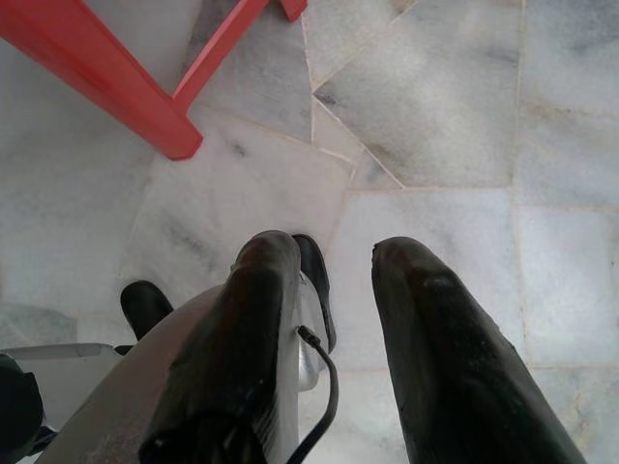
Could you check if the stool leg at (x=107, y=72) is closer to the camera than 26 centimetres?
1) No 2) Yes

1)

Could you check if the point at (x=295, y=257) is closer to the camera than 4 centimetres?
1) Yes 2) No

2)

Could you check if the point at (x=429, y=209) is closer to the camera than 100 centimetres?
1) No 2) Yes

2)

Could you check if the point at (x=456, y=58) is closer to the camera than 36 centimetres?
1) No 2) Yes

1)

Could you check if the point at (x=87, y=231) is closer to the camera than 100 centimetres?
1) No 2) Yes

2)

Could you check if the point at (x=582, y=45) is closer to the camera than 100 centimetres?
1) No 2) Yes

2)

